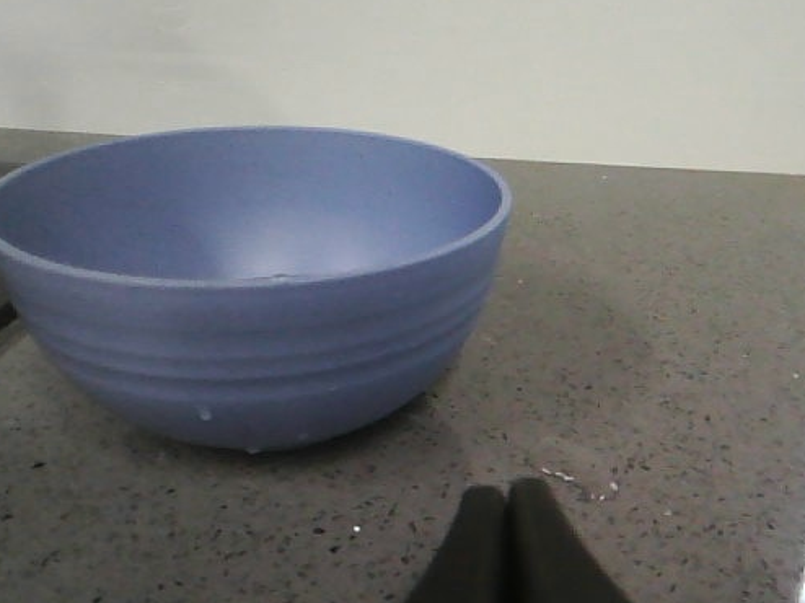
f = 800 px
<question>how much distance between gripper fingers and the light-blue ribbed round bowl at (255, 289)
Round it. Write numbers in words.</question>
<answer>nine centimetres</answer>
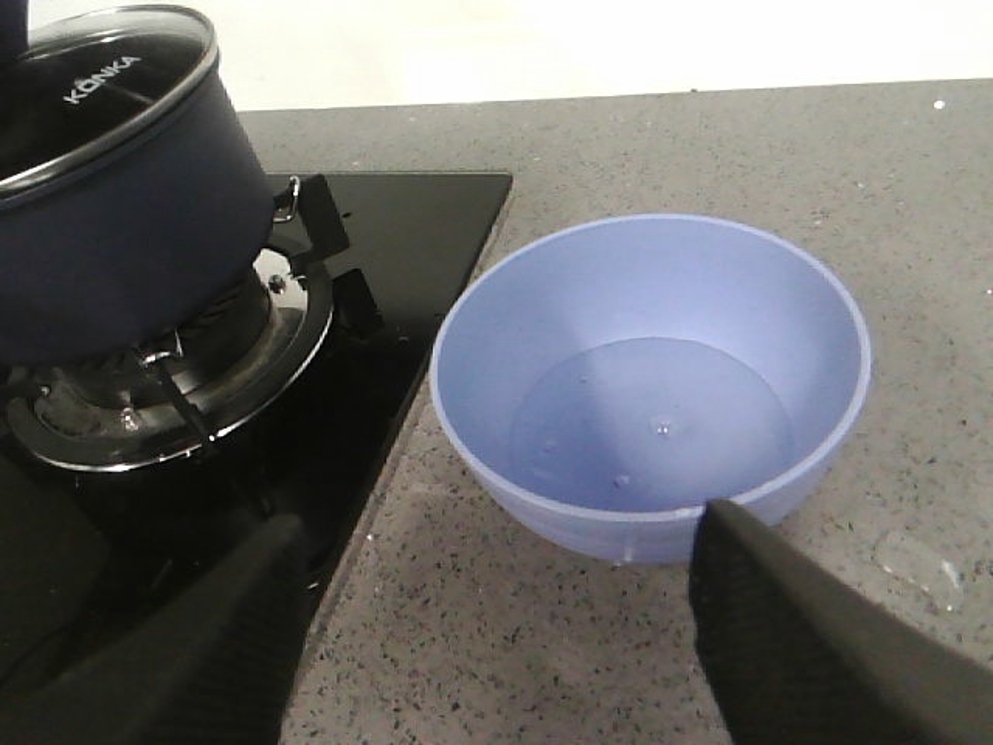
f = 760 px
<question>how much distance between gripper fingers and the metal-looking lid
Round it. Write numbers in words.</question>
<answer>twenty-eight centimetres</answer>
